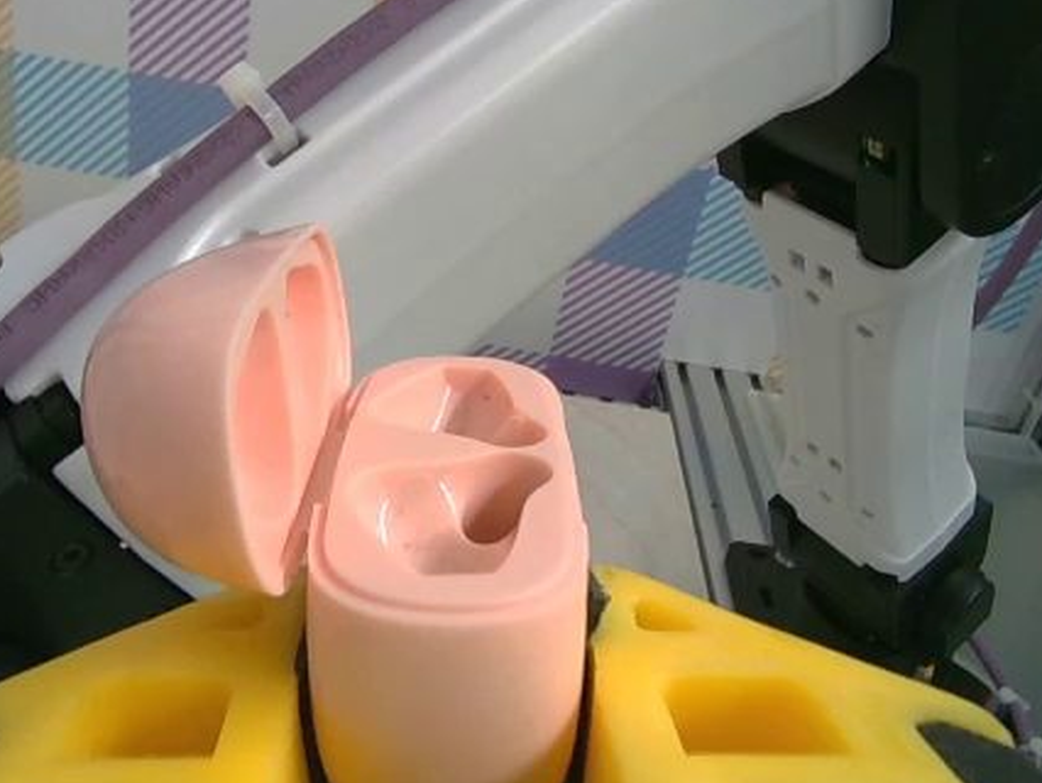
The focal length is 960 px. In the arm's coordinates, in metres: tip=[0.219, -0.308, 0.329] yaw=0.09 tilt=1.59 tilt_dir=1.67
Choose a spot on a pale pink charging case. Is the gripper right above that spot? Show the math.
Pale pink charging case: at (441, 654)
Spot straight below the gripper: (449, 626)
Error right in the picture: about -0.003 m
Error up in the picture: about -0.026 m
Picture right, in the arm's axes = (cos(yaw), sin(yaw)) = (cos(0.09), sin(0.09)) = (0.996, 0.090)
Picture up, in the arm's axes = (-sin(yaw), cos(yaw)) = (-0.090, 0.996)
Move = error right * picture right + error up * picture up = -0.003 * (0.996, 0.090) + (-0.026) * (-0.090, 0.996) = (-0.001, -0.026) m
Goal = tip + move = (0.219, -0.308) + (-0.001, -0.026) = (0.218, -0.334) m
Length of the move = sqrt((-0.001)^2 + (-0.026)^2) = 0.026 m
Lined up (within 0.02 m)? 0.026 >= 0.02, so no
